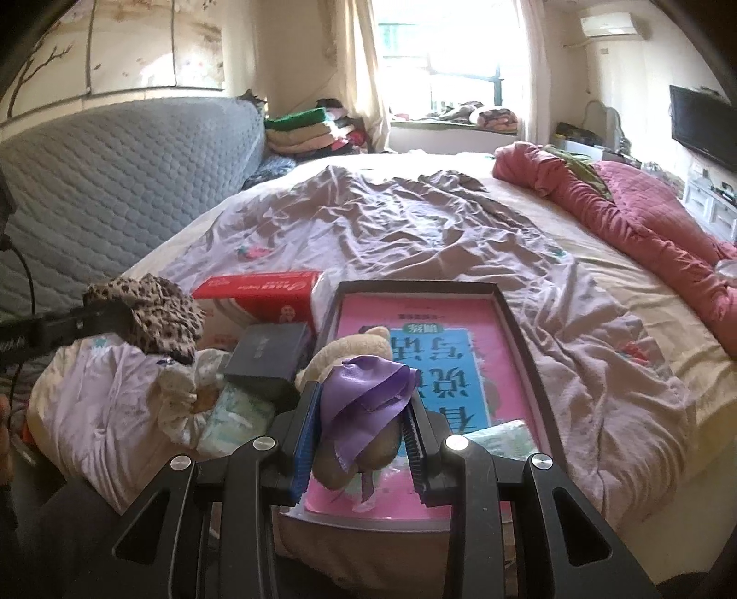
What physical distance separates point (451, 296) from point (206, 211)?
1.050 m

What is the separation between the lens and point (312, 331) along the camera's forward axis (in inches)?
11.80

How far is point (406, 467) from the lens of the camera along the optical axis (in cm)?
21.1

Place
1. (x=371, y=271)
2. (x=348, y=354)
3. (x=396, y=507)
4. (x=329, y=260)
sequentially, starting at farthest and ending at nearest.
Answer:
(x=329, y=260) → (x=371, y=271) → (x=396, y=507) → (x=348, y=354)

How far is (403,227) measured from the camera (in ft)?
1.960

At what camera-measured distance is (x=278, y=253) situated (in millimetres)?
558

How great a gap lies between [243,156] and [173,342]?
1509 mm

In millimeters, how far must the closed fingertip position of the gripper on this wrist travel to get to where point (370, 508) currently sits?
114

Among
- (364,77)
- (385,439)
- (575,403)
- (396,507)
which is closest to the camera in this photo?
(385,439)

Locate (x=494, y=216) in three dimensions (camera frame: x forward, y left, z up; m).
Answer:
(0.648, -0.339, 0.255)

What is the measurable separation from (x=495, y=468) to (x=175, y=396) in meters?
0.263

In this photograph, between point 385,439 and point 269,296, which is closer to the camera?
point 385,439

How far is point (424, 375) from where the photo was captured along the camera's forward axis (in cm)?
28.6

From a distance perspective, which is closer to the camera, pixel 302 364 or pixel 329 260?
pixel 302 364

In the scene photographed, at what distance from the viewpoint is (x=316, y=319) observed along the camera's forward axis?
0.977ft

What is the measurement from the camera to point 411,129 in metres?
2.414

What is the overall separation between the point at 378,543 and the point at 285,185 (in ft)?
4.068

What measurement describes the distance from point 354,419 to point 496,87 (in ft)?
13.189

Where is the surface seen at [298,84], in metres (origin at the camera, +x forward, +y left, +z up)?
(2.005, 0.621, 2.210)

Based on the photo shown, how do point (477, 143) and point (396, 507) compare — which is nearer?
point (396, 507)

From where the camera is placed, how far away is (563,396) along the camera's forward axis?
23.5cm

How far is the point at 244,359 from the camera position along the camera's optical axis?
257mm

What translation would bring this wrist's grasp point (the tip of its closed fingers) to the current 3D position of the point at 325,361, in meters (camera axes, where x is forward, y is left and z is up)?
(0.021, 0.021, 0.012)

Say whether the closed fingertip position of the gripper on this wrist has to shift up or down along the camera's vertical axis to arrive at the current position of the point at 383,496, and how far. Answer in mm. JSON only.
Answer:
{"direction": "down", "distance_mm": 106}

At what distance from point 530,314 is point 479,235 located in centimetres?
26.9

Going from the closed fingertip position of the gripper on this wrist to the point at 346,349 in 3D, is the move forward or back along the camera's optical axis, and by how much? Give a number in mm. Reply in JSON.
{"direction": "forward", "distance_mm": 19}

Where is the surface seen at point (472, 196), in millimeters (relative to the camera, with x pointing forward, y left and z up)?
(693, -300, 328)
